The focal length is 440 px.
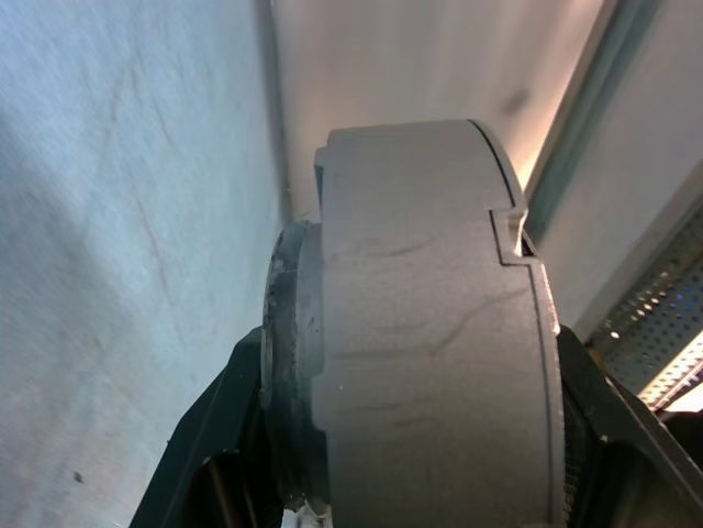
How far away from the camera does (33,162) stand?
0.468 ft

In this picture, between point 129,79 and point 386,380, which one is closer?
point 386,380

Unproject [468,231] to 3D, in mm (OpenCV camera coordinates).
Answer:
(18, -6, 68)

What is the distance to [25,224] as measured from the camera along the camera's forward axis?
0.14 m

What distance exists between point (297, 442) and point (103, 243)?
0.16 metres

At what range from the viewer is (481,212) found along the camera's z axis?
0.07 metres

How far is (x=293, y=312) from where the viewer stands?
0.07 meters

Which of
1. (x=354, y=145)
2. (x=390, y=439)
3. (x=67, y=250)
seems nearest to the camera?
(x=390, y=439)

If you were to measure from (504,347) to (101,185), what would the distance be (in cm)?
18.7

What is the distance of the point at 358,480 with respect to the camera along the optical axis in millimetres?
61

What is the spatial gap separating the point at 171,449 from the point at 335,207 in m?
0.04

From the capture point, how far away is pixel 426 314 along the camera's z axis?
0.06 meters

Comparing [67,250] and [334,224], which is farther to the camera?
[67,250]

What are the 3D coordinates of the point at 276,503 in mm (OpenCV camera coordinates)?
(-13, 40, 72)

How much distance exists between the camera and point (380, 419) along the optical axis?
0.200ft

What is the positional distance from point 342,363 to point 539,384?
2.9cm

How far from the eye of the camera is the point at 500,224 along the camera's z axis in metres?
0.07

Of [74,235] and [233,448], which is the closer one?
[233,448]

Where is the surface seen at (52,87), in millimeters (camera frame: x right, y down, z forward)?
(-107, -64, 153)

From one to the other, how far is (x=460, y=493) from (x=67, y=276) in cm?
16.3

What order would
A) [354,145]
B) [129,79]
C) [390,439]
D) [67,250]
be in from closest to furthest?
[390,439] → [354,145] → [67,250] → [129,79]

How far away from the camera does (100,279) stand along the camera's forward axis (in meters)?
0.19

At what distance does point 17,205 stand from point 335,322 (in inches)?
5.01
